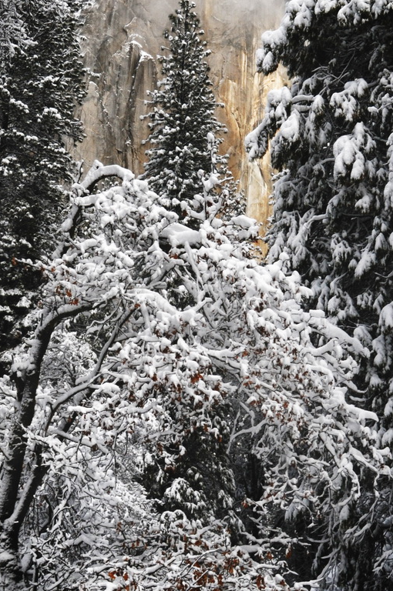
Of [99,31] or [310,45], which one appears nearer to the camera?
[310,45]

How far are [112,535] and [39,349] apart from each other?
6.54ft

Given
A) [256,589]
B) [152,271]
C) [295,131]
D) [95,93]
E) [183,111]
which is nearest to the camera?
[256,589]

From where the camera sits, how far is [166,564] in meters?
6.08

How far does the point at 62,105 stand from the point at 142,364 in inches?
572

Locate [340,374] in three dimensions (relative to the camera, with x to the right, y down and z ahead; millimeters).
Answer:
(1231, 669, 6499)

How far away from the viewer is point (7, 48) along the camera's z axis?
756 cm

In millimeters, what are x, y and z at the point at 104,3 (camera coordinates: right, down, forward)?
(-6448, -20462, 51455)

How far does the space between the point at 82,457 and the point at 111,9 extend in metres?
49.6

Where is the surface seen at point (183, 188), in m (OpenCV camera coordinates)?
(-0.37, -2.88, 20.09)

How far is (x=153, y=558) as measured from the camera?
6.20 meters

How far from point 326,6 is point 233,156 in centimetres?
3707

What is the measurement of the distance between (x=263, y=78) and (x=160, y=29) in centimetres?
812

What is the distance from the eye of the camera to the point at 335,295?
10897mm

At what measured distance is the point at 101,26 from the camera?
50921 millimetres

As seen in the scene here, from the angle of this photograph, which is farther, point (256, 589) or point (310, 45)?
point (310, 45)

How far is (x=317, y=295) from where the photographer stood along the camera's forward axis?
11.1m

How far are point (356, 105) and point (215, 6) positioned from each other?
4766 centimetres

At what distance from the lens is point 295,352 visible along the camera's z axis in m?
6.22

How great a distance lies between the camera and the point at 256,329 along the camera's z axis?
20.4 ft

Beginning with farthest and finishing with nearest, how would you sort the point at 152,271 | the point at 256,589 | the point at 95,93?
the point at 95,93, the point at 152,271, the point at 256,589

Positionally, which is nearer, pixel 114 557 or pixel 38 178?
pixel 114 557

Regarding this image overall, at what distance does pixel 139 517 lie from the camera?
351 inches
